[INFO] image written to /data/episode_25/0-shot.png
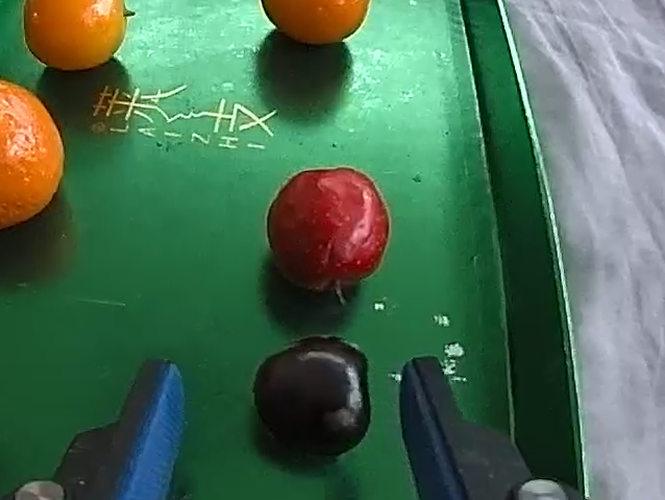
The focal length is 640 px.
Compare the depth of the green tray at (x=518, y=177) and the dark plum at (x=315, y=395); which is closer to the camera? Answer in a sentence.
Between the green tray at (x=518, y=177) and the dark plum at (x=315, y=395), the lens is nearest to the dark plum.
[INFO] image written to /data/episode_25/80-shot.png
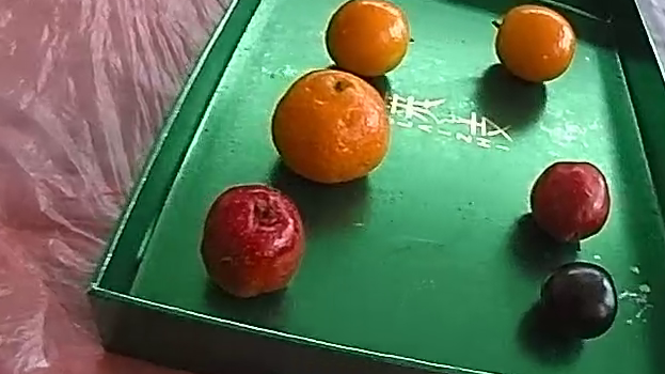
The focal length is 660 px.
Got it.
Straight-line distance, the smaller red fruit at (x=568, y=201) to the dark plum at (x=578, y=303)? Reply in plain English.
Straight-line distance, the smaller red fruit at (x=568, y=201) to the dark plum at (x=578, y=303): 1.8 inches.
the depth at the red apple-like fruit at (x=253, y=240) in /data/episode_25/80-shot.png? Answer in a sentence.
From the lens, the red apple-like fruit at (x=253, y=240) in /data/episode_25/80-shot.png is about 7.9 inches away.
